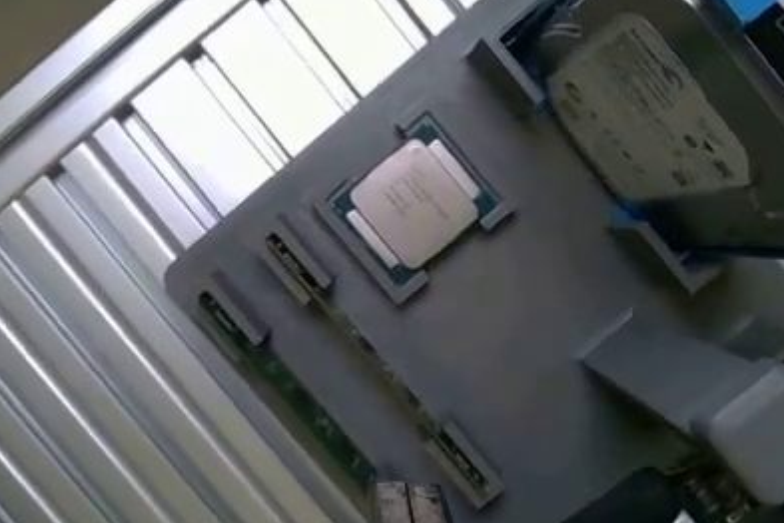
Using the wrist camera's axes, express the position of the grey parts tray at pixel (439, 366) relative to the square silver processor chip at pixel (413, 204) as left/right, up/down and forward/back distances. Use cm.
Answer:
1.3 centimeters right, 6.7 centimeters down, 2.0 centimeters forward.
Is the square silver processor chip narrow enough to fit between gripper fingers that open to 2.8 centimeters? Write 1 for yes and 0 for no.
Answer:
0
